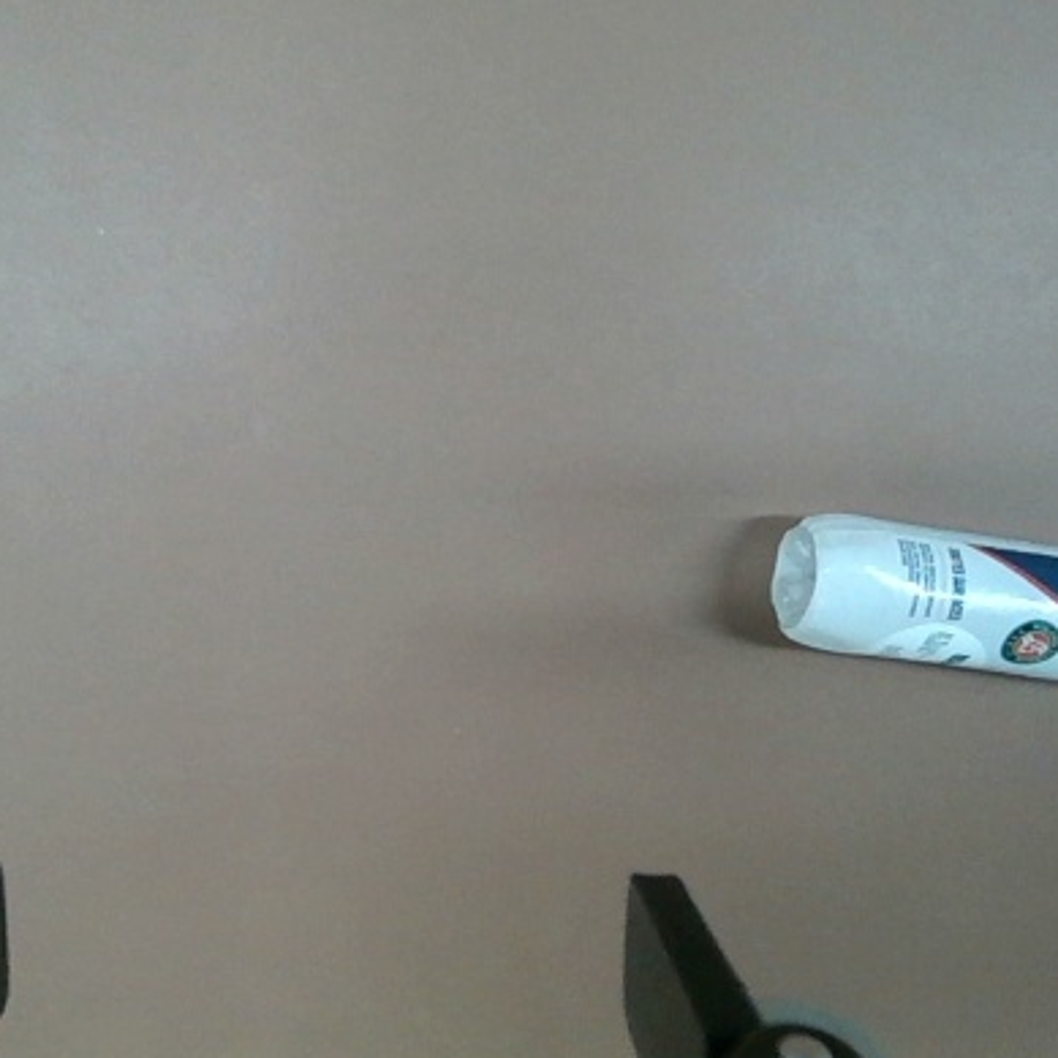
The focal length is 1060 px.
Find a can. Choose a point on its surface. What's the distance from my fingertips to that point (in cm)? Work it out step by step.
Where the fingertips would meet: pixel (317, 929), depth ≈ 16.4 cm
Can: pixel (885, 588), depth ≈ 54.7 cm
Ahead = object depth - fingertip depth = 54.7 - 16.4 = 38.3 cm
Right of the fingertips ≈ 27.2 cm
Down from the fingertips ≈ -3.2 cm
Distance = sqrt(ahead^2 + right^2 + down^2) = sqrt(38.3^2 + 27.2^2 + (-3.2)^2) = 47.1 cm
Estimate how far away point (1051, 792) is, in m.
0.642
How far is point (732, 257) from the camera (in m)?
0.590
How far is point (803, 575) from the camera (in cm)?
56.6
